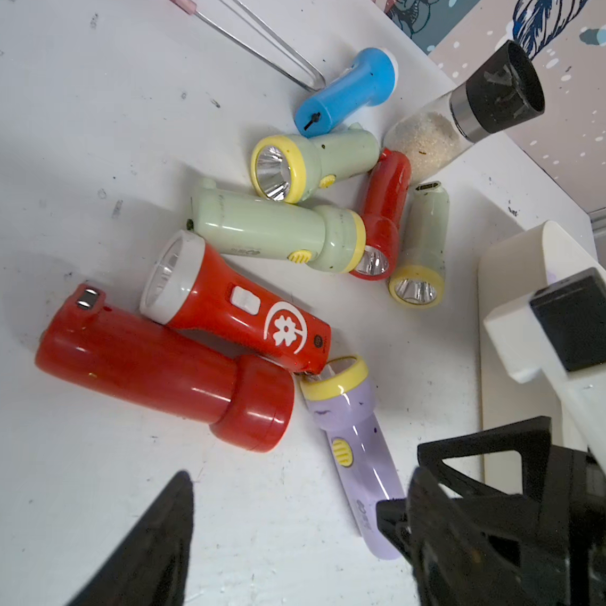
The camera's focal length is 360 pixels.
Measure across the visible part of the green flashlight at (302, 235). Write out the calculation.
Physical size ≈ 11.8 cm
Opposite edges: (192, 210), (364, 249)
Size in the image = √((364 - 192)² + (249 - 210)²) = 176 px
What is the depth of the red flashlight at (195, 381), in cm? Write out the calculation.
Physical size ≈ 11.9 cm
Opposite edges: (51, 321), (288, 421)
Size in the image = √((288 - 51)² + (421 - 321)²) = 257 px
Distance = focal length × physical size / size in the image = 360 × 11.9 / 257 = 16.7 cm
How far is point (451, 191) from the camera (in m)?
0.437
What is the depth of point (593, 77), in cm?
53.4
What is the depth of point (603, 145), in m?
0.635
